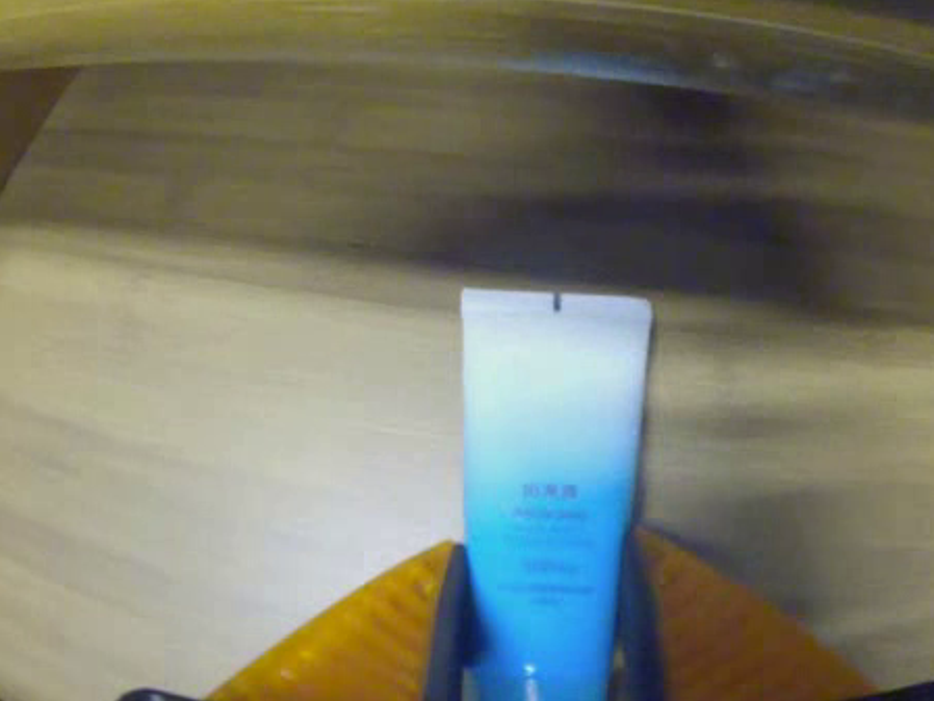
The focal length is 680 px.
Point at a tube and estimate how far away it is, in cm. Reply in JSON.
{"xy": [535, 577], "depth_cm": 13.0}
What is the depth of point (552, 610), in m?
0.126
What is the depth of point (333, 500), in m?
0.163
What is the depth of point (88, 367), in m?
0.180
